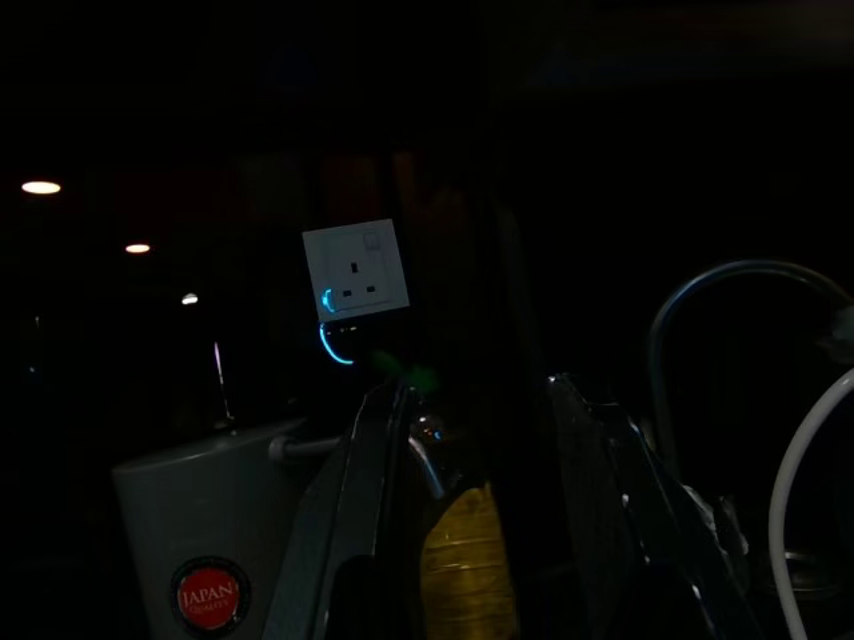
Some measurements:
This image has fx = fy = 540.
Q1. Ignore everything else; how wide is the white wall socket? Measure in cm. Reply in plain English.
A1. Approximately 8.3cm.

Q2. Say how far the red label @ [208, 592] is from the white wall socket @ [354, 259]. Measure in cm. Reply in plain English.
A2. Somewhere around 29.0cm.

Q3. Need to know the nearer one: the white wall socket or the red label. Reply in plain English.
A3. Going with the red label.

